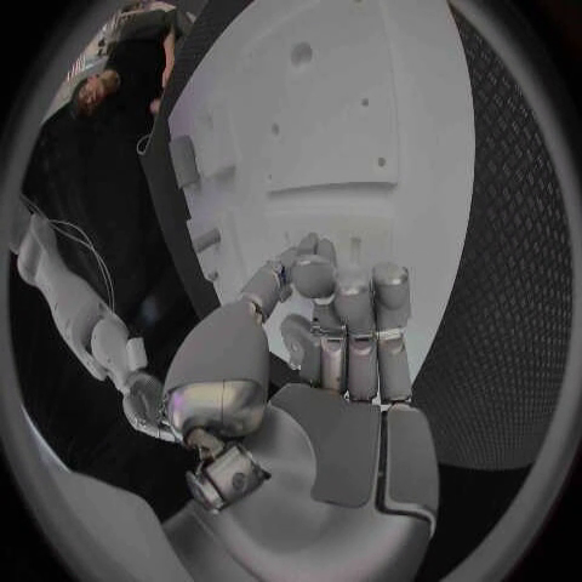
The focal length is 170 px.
the spot at <428, 302> depth value (cm): 10.7
the spot at <283, 210> camera depth (cm): 14.7
est. distance the spot at <382, 229> to the spot at <246, 241> (cm): 15.4
extra camera distance the spot at <296, 218> compared to the spot at <382, 229> (cm): 3.5
